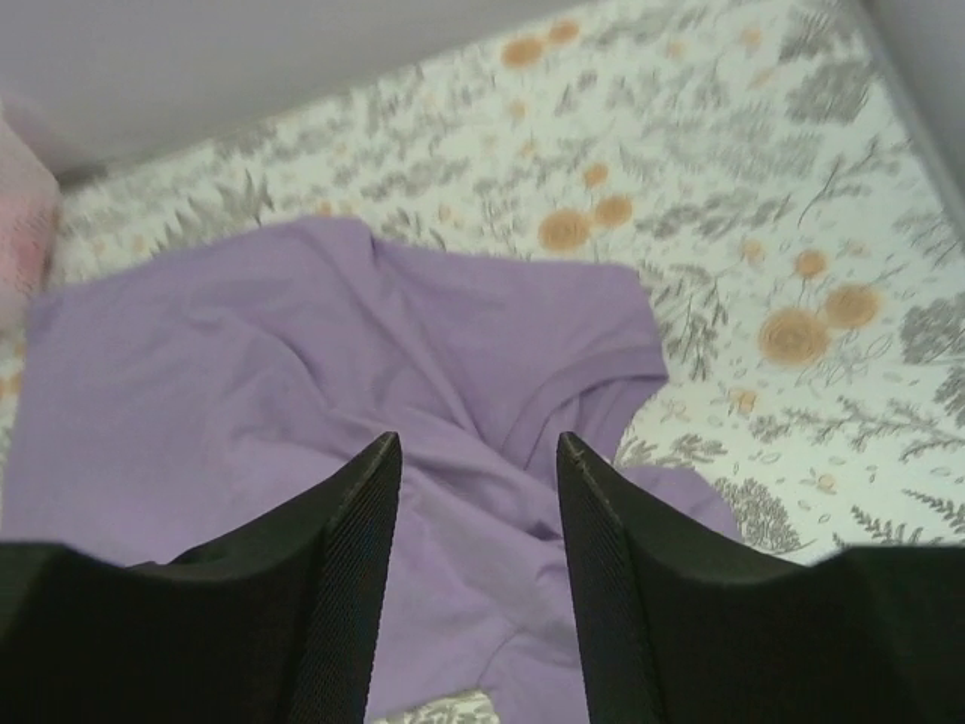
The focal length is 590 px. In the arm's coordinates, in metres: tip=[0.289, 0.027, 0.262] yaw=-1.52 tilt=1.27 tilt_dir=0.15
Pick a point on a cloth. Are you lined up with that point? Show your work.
Cloth: pixel (202, 383)
Where the gripper would land if lowered vertically: (610, 541)
Error right in the image: about -0.345 m
Error up in the image: about 0.143 m
Image right, in the arm's axes = (cos(yaw), sin(yaw)) = (cos(-1.52), sin(-1.52)) = (0.051, -0.999)
Image up, in the arm's axes = (-sin(yaw), cos(yaw)) = (0.999, 0.051)
Move = error right * image right + error up * image up = -0.345 * (0.051, -0.999) + 0.143 * (0.999, 0.051) = (0.125, 0.352) m
Goal = tip + move = (0.289, 0.027) + (0.125, 0.352) = (0.414, 0.379) m
Length of the move = sqrt(0.125^2 + 0.352^2) = 0.374 m
Lined up (within 0.02 m)? 0.374 >= 0.02, so no
